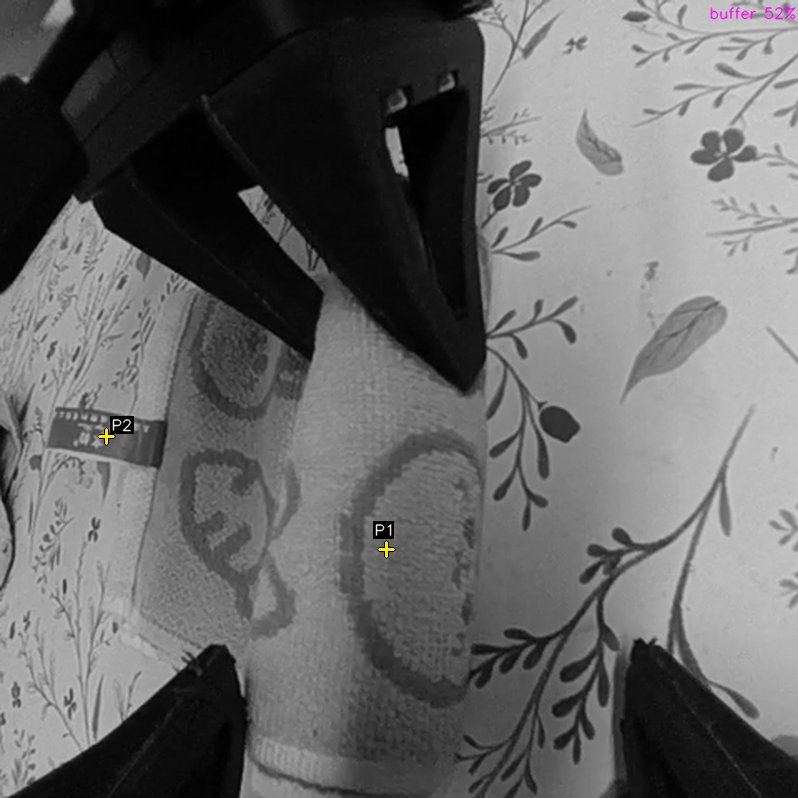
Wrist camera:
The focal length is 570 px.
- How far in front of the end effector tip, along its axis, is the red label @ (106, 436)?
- 0.087m.
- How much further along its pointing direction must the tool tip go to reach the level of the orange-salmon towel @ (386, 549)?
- 0.011m.
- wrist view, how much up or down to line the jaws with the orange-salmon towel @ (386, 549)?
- Up: 0.022m.
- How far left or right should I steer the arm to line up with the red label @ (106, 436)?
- Left: 0.112m.
